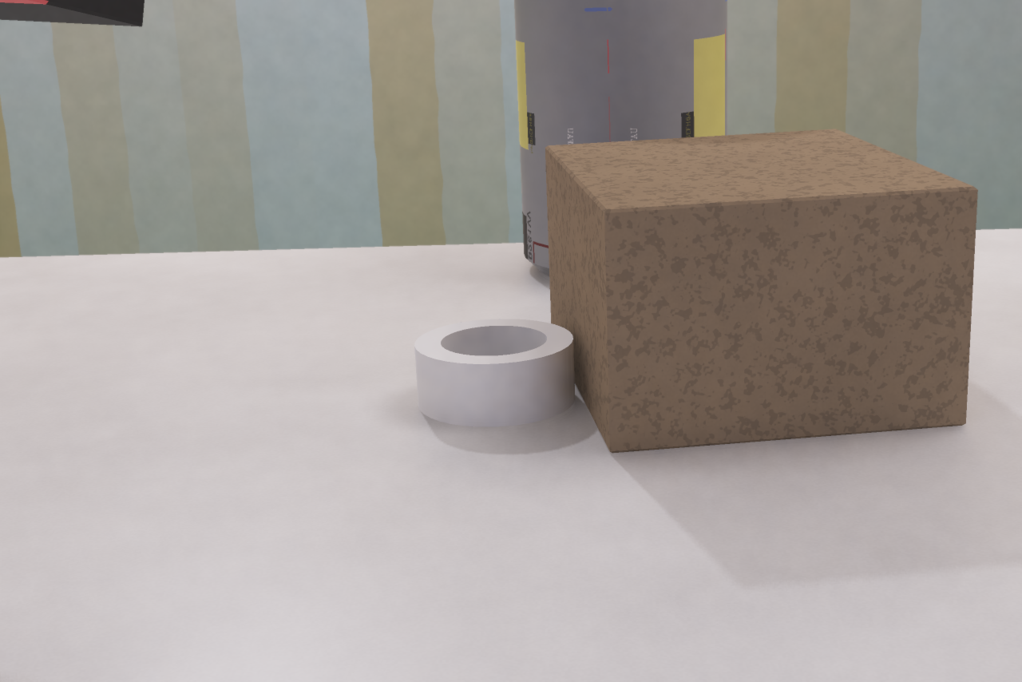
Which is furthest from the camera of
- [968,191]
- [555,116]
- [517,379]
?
[555,116]

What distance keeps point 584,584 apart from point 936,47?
331.4 centimetres

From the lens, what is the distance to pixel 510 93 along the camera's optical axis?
357.3 cm

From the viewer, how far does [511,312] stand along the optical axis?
1.757 feet

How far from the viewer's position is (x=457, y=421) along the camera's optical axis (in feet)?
1.374

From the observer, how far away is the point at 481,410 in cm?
41.5

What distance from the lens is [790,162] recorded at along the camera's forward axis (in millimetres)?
430

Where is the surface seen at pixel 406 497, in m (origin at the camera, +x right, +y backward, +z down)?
(-0.027, -0.368, 0.040)

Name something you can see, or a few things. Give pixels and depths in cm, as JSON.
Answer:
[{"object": "box", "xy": [760, 287], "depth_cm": 38.3}]

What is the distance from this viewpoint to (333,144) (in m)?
3.677

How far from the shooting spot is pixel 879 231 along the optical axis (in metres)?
0.383

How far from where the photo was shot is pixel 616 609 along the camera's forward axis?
11.99 inches

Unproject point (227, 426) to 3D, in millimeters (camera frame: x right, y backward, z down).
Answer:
(-84, -427, 25)

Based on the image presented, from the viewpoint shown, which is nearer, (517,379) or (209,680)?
(209,680)

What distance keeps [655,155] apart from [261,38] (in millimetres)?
3320

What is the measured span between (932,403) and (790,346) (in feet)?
0.147

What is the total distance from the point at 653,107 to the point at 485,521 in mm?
239

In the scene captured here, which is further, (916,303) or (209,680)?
(916,303)
